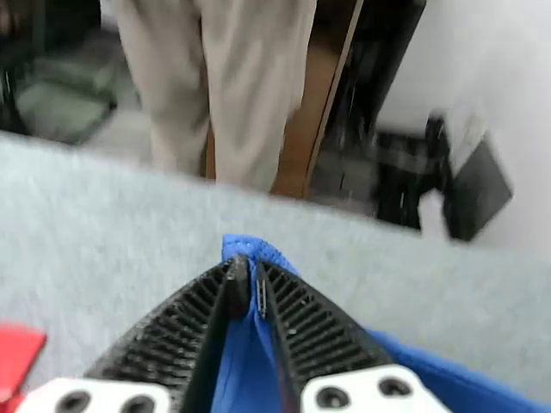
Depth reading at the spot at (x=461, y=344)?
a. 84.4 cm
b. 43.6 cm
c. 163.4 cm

b

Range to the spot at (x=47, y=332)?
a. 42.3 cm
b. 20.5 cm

a

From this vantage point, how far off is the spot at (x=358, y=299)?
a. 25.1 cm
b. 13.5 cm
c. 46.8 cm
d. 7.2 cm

c

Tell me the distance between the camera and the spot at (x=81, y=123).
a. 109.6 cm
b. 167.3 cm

b

